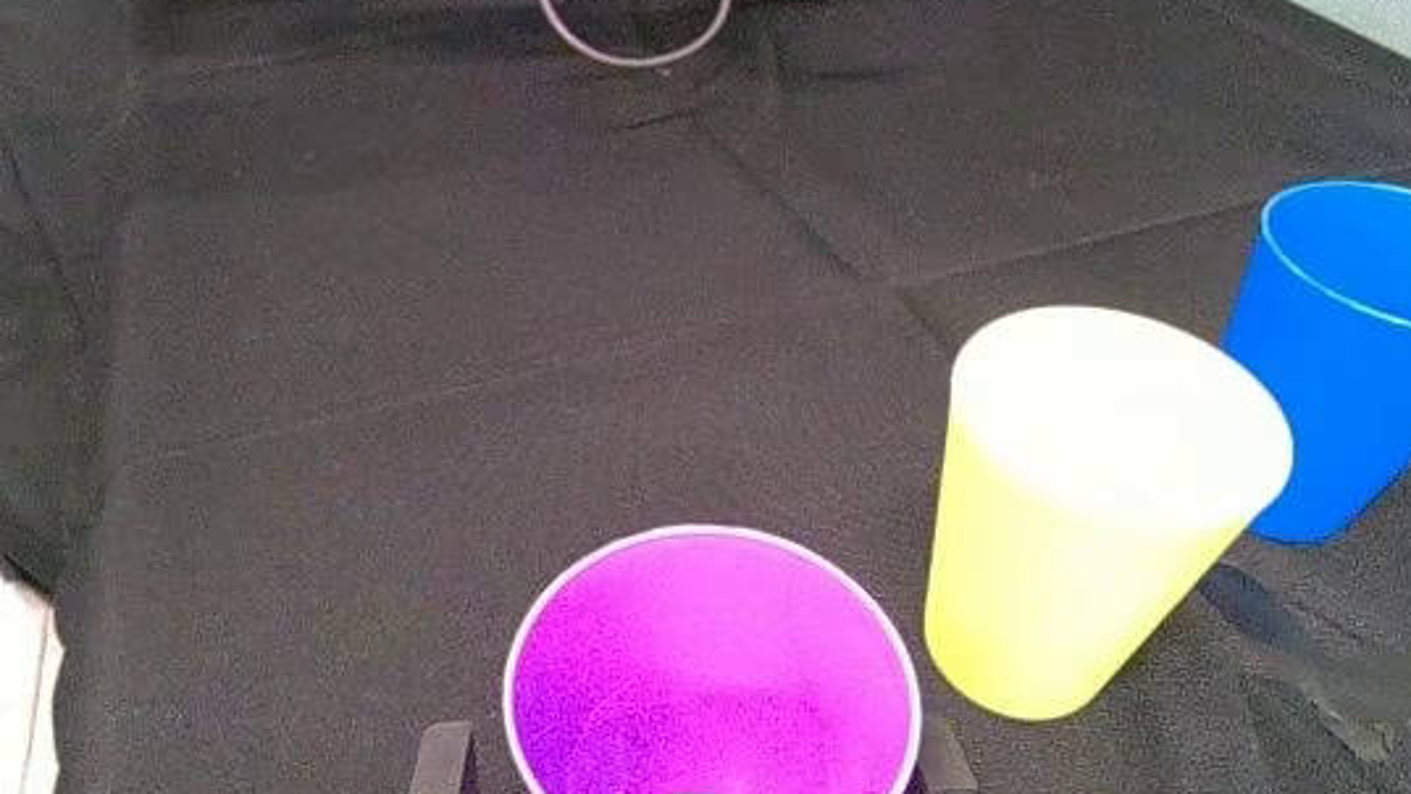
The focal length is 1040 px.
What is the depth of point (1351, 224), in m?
0.273
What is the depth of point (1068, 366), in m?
0.218
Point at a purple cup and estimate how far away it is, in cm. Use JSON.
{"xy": [713, 734], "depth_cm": 19.4}
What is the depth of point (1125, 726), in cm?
24.3
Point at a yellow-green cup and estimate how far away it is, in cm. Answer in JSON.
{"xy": [1094, 535], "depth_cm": 18.6}
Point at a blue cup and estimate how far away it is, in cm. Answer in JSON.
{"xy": [1357, 350], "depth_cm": 23.3}
